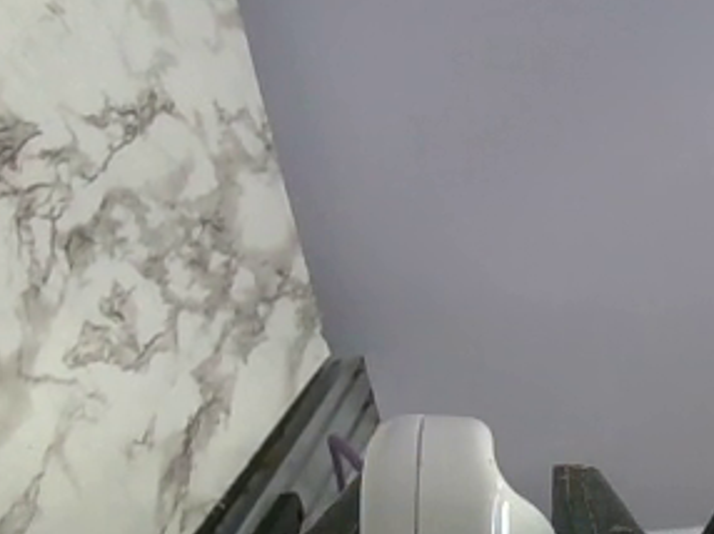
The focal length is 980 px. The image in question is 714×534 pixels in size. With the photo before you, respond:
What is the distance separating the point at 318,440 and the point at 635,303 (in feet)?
0.857

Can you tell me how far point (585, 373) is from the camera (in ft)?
2.491

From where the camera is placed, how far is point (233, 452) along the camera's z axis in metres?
0.572

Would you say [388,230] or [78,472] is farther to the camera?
[388,230]

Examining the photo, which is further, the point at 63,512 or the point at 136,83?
the point at 136,83

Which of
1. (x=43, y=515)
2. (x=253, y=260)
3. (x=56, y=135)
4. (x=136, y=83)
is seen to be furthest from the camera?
(x=253, y=260)

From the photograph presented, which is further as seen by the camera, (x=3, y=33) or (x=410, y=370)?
(x=410, y=370)

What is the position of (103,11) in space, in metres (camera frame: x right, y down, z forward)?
(-0.123, -0.125, 0.529)

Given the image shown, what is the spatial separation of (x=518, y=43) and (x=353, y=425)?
0.316 meters

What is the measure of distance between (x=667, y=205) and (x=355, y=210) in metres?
0.236

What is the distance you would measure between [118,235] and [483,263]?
330 mm

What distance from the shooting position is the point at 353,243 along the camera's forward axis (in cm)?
77.2

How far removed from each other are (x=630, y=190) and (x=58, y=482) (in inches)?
18.22

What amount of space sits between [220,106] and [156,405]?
0.229 m

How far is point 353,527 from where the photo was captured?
11.3 centimetres

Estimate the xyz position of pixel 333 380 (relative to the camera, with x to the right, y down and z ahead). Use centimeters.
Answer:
(-1.7, 8.8, 75.9)

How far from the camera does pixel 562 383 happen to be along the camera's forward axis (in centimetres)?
76.6

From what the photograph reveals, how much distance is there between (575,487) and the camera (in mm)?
125

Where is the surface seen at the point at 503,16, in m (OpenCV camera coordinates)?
(0.104, -0.176, 0.703)

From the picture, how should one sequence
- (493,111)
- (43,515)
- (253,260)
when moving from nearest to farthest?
1. (43,515)
2. (253,260)
3. (493,111)

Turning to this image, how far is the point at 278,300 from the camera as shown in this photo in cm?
68.9

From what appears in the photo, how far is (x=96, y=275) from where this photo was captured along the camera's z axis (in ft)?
1.545

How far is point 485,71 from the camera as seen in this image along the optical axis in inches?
28.16
